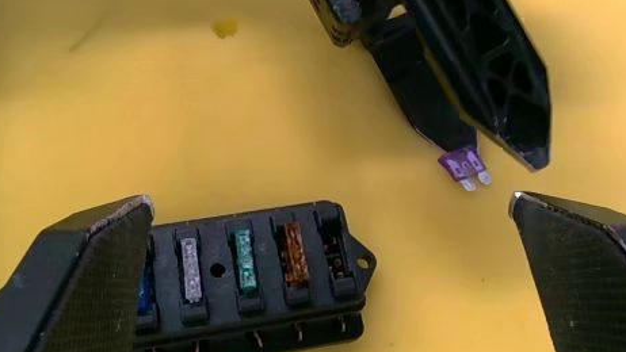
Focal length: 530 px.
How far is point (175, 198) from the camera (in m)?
0.204
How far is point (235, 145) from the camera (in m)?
0.215
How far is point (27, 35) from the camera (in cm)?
22.9
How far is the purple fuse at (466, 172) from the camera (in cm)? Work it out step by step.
Actual size ≈ 1.7 cm
Opposite edges: (455, 151), (474, 188)
Apparent size = √((474 - 455)² + (188 - 151)²) = 42 px
Depth = focal length · actual size / apparent size = 530 · 1.7 / 42 = 21.5 cm
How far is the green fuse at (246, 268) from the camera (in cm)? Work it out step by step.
Actual size ≈ 2.0 cm
Opposite edges: (242, 230), (249, 294)
Apparent size = √((249 - 242)² + (294 - 230)²) = 64 px
Depth = focal length · actual size / apparent size = 530 · 2.0 / 64 = 16.6 cm
